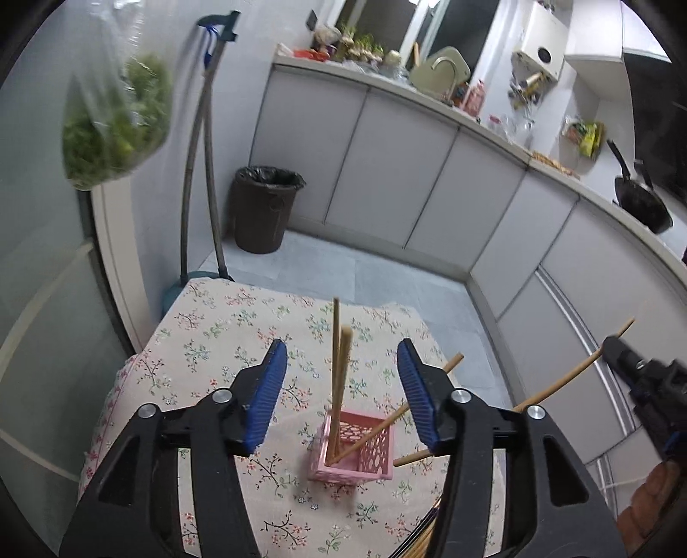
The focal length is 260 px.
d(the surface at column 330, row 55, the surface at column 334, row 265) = 1.268 m.
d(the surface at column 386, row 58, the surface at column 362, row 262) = 1.263 m.
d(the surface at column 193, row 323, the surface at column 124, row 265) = 0.154 m.
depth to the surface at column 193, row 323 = 0.388 m.
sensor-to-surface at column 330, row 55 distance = 1.138 m.
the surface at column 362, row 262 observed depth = 1.226 m.
